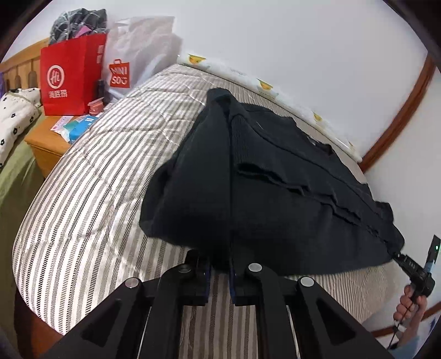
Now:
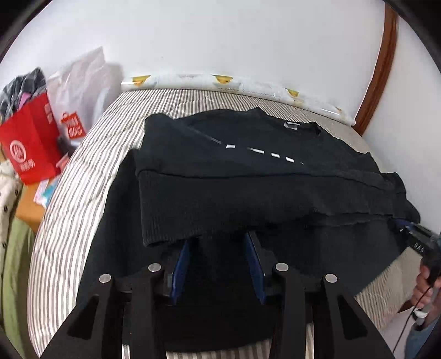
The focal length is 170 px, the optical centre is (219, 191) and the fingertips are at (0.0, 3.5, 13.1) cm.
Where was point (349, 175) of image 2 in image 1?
[352, 185]
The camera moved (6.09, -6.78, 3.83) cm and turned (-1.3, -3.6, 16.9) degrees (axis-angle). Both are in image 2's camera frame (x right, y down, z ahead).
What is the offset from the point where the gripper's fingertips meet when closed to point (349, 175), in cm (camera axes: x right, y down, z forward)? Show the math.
Match in image 1: (352, 185)
Lens distortion: too large to triangulate
Estimated depth ≈ 19.6 cm
Right of the camera ≈ 19.1 cm
Down from the camera ≈ -2.3 cm
Offset = (right, down, depth) - fingertips = (19.1, -2.3, 19.6) - (0.0, 3.5, 13.1) = (19.1, -5.8, 6.5) cm
Between the fingers? no
